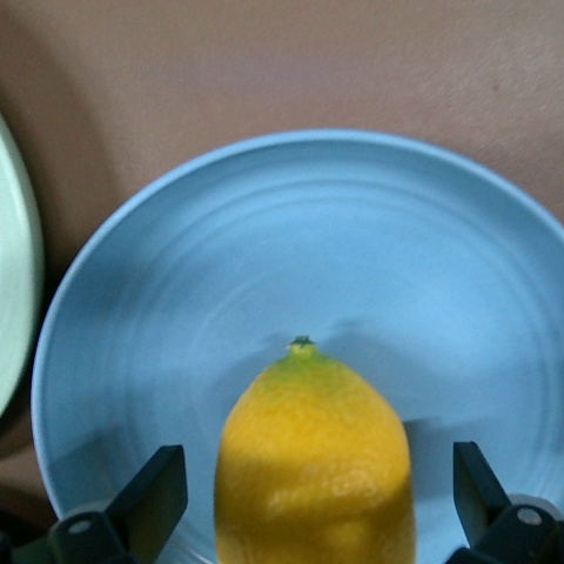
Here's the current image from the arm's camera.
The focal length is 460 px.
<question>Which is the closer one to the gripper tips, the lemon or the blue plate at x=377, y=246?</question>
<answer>The lemon</answer>
